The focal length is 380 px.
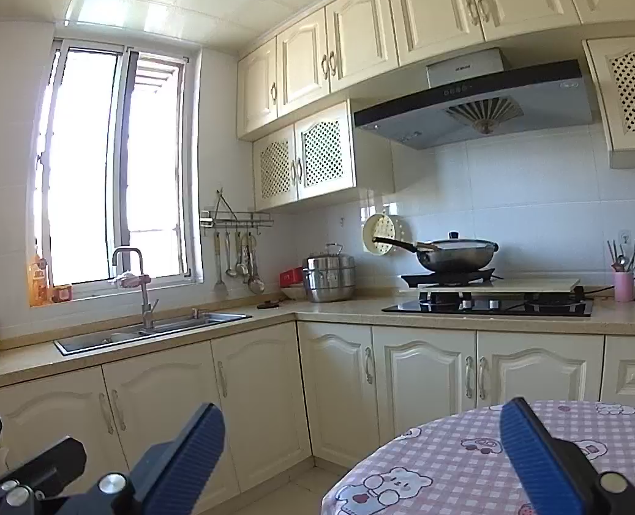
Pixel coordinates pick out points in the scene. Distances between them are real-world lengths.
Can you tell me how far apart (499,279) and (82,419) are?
164.7 centimetres

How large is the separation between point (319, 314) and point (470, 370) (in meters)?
0.662

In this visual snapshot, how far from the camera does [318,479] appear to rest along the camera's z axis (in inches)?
59.95

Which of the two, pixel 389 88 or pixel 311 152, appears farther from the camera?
pixel 311 152

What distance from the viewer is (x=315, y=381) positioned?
62.56 inches

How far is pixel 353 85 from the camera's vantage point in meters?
1.579

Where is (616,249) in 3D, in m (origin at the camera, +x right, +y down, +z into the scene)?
(1.187, -0.070, 1.168)

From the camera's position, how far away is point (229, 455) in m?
1.325

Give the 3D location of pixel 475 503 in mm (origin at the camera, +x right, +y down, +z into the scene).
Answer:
(179, 284, 342)

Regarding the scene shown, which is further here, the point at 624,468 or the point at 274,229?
the point at 274,229

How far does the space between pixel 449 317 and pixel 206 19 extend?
6.371 feet

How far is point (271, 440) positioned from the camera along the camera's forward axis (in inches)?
58.32

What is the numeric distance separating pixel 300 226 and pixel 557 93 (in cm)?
170.8

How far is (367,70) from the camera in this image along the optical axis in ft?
4.940

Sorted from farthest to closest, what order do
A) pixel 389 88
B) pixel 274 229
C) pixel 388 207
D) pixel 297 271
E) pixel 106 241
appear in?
pixel 274 229
pixel 297 271
pixel 388 207
pixel 106 241
pixel 389 88

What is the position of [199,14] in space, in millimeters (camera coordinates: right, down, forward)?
(-671, -1327, 1672)

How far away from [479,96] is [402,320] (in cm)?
83.2

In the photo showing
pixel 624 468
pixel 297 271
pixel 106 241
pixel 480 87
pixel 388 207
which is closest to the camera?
pixel 624 468

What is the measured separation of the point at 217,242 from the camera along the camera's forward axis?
6.726ft

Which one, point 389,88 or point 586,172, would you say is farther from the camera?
point 389,88

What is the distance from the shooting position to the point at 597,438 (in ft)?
1.316

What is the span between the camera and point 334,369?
4.938 ft

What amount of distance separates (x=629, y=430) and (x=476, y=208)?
1.363 metres
